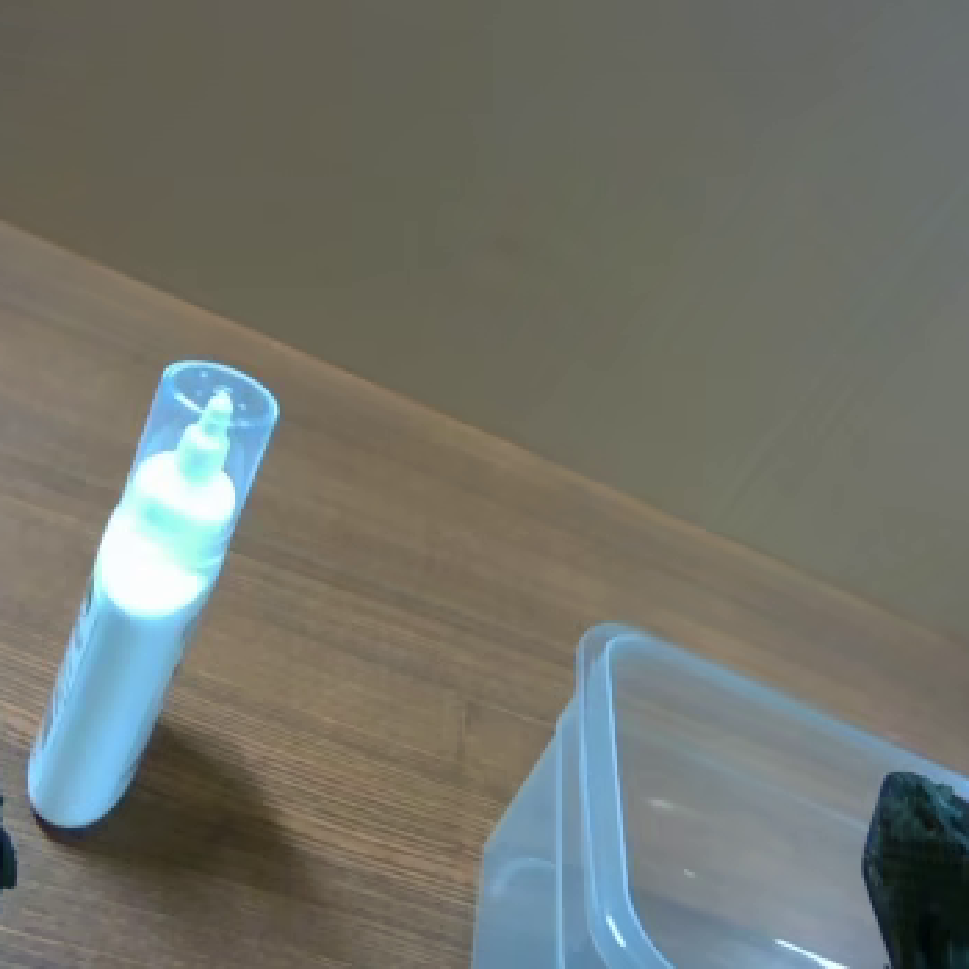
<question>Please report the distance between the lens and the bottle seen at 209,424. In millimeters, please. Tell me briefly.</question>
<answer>In camera coordinates, the bottle seen at 209,424 has a depth of 221 millimeters.</answer>
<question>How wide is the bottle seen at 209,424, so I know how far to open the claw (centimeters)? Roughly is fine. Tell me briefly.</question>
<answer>The physical width of the bottle seen at 209,424 comes out to 3 centimeters.</answer>
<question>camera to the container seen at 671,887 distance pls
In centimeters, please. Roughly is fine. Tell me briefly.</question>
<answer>From where the picture was taken, the container seen at 671,887 is about 33 centimeters away.</answer>
